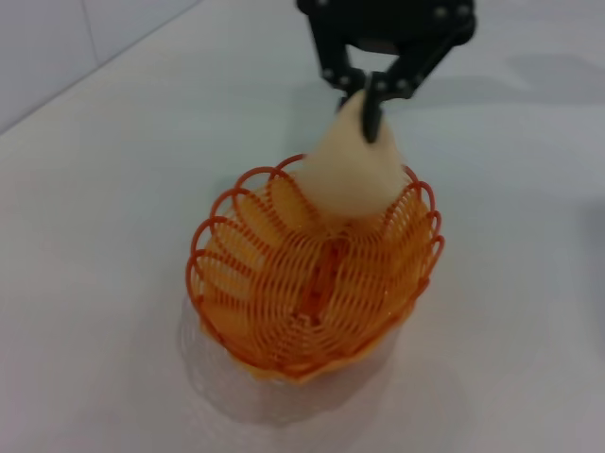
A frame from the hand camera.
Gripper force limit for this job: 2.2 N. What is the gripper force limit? The gripper force limit is 2.2 N.
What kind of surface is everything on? A plain, whitish surface.
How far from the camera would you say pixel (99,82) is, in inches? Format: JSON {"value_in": 24.0}
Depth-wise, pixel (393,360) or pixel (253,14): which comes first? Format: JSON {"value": "pixel (393,360)"}
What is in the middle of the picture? An orange woven basket.
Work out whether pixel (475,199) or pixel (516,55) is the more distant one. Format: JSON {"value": "pixel (516,55)"}
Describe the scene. A dark gripper reaches in from the top, holding a blurry cream-colored object over the far edge of an orange woven basket. The basket has a looped, reddish rim and sits on a pale, plain surface.
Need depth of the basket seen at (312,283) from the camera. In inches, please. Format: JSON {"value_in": 13.2}
